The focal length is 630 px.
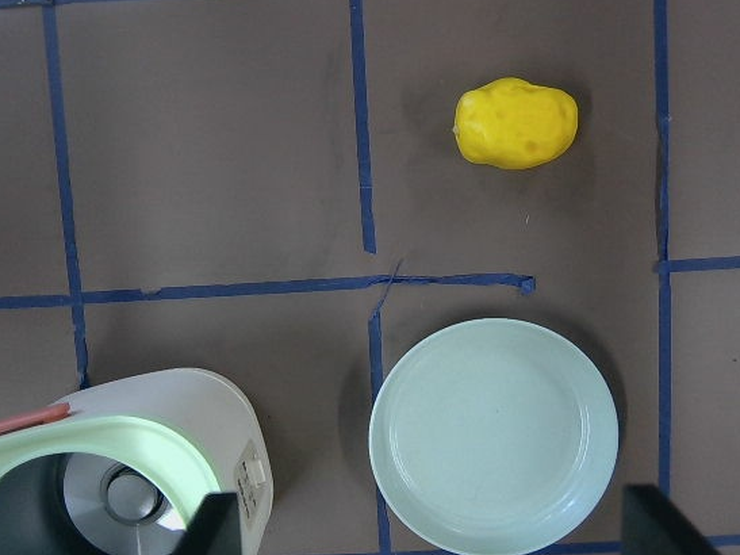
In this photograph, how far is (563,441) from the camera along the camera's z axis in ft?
1.70

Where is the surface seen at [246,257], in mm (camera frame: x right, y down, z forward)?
(-101, -16, 517)

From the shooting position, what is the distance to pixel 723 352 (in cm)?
51.1

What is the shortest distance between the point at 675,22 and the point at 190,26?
1.254 ft

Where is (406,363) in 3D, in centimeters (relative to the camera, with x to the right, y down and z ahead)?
(2.9, 6.9, 50.4)

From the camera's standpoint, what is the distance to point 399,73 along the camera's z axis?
0.49m

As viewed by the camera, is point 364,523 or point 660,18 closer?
point 660,18

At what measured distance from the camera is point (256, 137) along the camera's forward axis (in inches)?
19.85

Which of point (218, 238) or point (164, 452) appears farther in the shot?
point (218, 238)

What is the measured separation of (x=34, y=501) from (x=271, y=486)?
0.594 feet

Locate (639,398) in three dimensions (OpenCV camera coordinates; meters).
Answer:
(0.225, 0.101, 0.519)

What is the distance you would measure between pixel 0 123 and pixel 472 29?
38.6 centimetres

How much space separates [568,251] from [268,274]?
24.7 centimetres

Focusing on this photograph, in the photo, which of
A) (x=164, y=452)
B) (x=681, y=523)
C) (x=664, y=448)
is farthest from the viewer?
(x=664, y=448)

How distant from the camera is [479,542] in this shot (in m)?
0.52

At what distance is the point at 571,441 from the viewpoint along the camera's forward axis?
51.7 cm

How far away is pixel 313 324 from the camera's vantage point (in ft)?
1.71

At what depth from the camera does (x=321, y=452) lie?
53.5cm

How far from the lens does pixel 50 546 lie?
50.1 cm

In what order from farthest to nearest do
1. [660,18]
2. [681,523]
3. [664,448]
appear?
[664,448], [660,18], [681,523]

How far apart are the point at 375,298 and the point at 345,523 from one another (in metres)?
0.20

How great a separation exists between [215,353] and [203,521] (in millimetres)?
408
